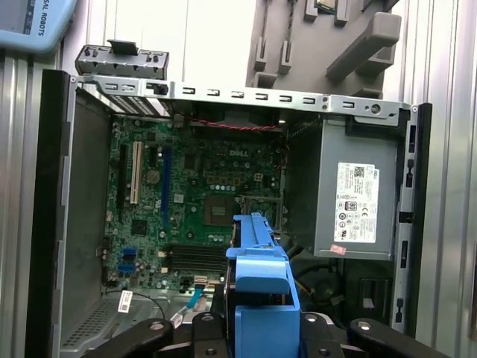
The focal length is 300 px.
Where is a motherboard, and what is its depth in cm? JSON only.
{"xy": [181, 178], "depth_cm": 41.7}
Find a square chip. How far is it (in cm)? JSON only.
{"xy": [218, 206], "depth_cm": 42.0}
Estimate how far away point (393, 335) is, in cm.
10.0
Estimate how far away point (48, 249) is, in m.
0.256
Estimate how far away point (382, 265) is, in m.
0.310
